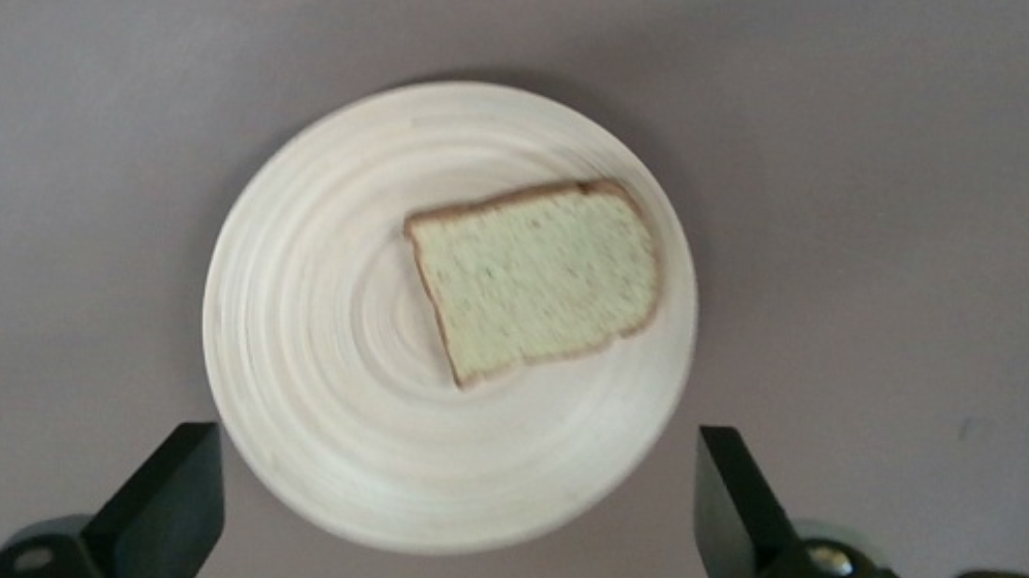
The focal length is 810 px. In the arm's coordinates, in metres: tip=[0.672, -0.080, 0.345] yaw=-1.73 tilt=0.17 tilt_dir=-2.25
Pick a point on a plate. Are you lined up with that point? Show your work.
Plate: pixel (328, 328)
Going straight down, the gripper lands at: (412, 182)
Error right in the picture: about -0.055 m
Error up in the picture: about -0.091 m
Picture right, in the arm's axes = (cos(yaw), sin(yaw)) = (cos(-1.73), sin(-1.73)) = (-0.159, -0.987)
Picture up, in the arm's axes = (-sin(yaw), cos(yaw)) = (0.987, -0.159)
Move = error right * picture right + error up * picture up = -0.055 * (-0.159, -0.987) + (-0.091) * (0.987, -0.159) = (-0.081, 0.069) m
Target = tip + move = (0.672, -0.080) + (-0.081, 0.069) = (0.591, -0.011) m
Length of the move = sqrt((-0.081)^2 + 0.069^2) = 0.106 m
Lined up (within 0.02 m)? 0.106 >= 0.02, so no
